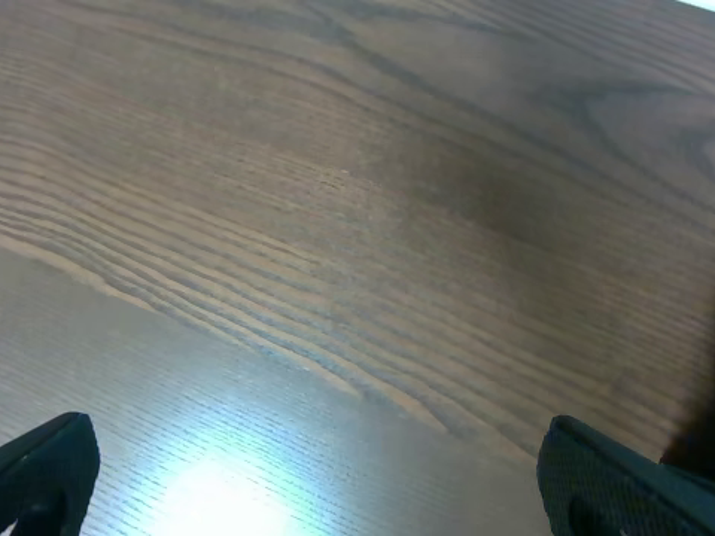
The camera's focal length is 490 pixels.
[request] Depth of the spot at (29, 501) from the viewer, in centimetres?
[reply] 7.1 cm.
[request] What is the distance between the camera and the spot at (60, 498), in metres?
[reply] 0.079 m.
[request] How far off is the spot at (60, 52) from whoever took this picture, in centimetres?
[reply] 36.2 cm.
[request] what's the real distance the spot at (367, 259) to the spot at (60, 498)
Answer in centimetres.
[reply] 27.7 cm.
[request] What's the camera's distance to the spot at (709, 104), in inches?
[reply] 14.6 in.
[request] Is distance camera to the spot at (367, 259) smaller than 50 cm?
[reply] Yes.
